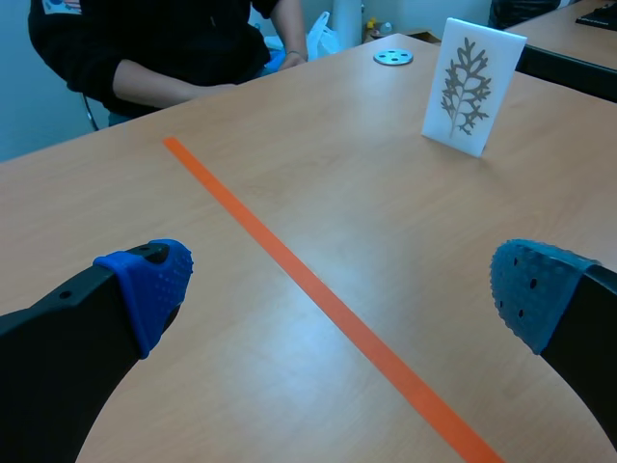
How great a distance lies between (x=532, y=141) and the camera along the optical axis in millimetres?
529

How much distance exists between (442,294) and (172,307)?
0.962ft

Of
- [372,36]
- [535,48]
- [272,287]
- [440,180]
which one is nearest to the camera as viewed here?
[272,287]

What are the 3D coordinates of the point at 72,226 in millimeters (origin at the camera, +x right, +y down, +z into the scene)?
(-273, -15, 429)

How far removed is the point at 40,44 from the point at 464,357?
0.93m

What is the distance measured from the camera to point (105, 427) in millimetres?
275

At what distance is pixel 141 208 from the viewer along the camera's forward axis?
17.66 inches

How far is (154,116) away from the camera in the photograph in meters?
0.61

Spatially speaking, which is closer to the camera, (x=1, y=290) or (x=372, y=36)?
(x=1, y=290)

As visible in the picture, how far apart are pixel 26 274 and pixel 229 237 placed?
207mm

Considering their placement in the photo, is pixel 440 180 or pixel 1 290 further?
pixel 440 180

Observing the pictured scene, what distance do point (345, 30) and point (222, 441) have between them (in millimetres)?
2633

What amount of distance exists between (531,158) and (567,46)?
40.0 cm

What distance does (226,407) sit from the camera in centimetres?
28.3

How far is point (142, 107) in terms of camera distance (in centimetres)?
85.6

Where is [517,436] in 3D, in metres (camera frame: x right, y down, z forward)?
(0.144, 0.138, 0.262)

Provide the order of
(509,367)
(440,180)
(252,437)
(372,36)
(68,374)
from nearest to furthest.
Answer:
(68,374) → (252,437) → (509,367) → (440,180) → (372,36)

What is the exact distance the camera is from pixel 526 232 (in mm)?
402

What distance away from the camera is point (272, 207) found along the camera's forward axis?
0.44 metres

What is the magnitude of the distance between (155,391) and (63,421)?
24.8 centimetres

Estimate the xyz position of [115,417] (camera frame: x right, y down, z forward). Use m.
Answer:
(-0.146, 0.133, 0.279)

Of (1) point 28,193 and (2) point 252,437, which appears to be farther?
(1) point 28,193

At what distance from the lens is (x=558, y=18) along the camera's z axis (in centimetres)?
84.0
